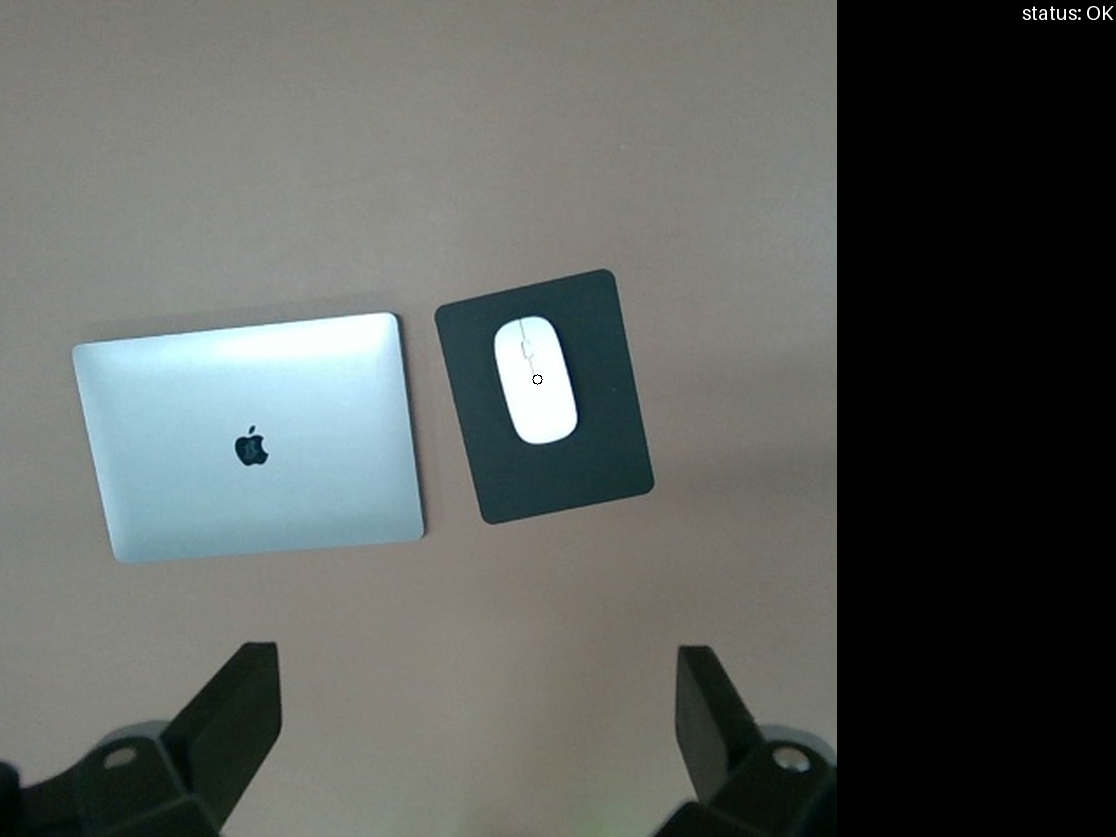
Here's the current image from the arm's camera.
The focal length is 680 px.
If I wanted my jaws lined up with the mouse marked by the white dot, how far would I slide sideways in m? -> right 0.025
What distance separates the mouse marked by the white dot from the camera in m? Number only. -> 0.592
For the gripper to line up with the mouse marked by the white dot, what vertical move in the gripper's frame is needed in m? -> up 0.065
